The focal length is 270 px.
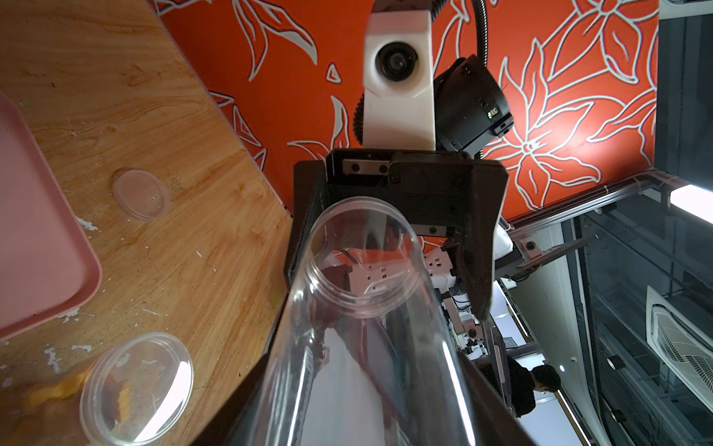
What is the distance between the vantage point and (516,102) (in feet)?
2.108

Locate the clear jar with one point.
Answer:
(345, 355)

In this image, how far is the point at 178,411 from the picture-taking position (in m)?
0.202

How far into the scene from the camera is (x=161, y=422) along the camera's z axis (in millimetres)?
191

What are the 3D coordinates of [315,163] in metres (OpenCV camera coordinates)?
(-0.026, -0.036, 0.170)

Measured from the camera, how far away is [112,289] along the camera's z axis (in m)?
0.295

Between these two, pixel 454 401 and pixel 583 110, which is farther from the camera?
pixel 583 110

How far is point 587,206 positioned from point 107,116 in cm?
105.6

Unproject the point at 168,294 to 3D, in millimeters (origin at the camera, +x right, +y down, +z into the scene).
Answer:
(-240, 85, 349)

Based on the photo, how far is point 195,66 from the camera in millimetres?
632

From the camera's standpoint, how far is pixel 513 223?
0.804 metres

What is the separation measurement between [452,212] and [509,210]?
72.7cm

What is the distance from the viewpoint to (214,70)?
0.635 metres

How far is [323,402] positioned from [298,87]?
68.1cm

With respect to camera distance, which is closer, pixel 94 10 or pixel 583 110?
pixel 94 10

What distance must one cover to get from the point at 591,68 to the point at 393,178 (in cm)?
73.8

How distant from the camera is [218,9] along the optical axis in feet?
1.887

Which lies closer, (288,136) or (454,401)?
(454,401)
